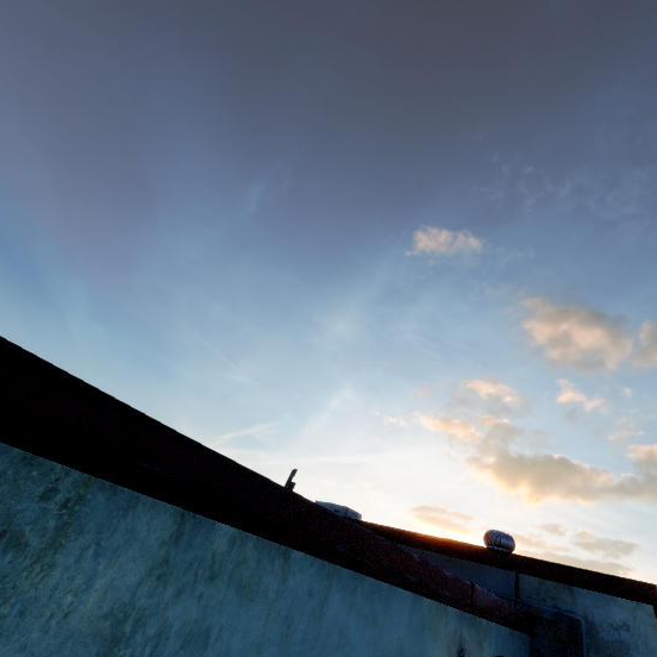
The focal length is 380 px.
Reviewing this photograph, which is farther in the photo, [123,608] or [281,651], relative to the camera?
[281,651]

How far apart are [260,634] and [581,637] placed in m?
5.99

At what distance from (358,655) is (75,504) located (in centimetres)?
227

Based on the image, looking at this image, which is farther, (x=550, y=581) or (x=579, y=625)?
(x=550, y=581)

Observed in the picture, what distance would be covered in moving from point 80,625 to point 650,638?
284 inches

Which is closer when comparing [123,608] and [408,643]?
[123,608]

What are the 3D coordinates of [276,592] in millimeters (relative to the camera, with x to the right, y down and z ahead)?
(-275, 1459, 2146)

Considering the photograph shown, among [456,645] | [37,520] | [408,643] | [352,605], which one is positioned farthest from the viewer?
[456,645]

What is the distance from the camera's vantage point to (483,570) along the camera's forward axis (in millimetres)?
6655

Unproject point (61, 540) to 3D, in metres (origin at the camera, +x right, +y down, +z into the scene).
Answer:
(-0.95, 0.76, 1.43)

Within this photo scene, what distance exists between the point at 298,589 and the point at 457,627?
2671 mm

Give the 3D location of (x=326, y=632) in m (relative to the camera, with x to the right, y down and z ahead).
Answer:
(0.00, 1.90, 2.41)

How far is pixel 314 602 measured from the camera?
7.75 ft

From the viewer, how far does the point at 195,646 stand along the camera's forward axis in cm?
176

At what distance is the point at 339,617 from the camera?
2.52m

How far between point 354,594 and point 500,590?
5282 millimetres

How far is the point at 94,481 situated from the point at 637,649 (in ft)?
24.1

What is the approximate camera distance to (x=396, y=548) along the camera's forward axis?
2.99 meters

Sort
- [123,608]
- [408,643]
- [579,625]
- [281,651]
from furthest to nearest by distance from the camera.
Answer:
[579,625], [408,643], [281,651], [123,608]

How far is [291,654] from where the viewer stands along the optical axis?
2177 millimetres

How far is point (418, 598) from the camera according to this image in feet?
10.9

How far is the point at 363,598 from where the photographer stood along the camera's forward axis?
274cm

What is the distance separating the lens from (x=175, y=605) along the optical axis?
1.71m
